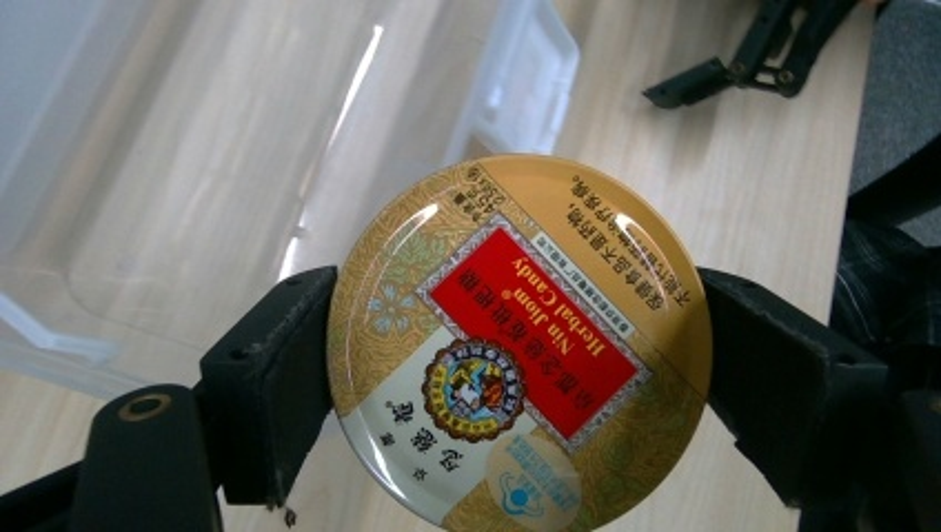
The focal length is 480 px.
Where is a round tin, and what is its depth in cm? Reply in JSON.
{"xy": [520, 340], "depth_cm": 8.3}
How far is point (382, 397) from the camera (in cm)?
8.3
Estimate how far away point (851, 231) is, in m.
0.364
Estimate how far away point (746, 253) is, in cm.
27.0
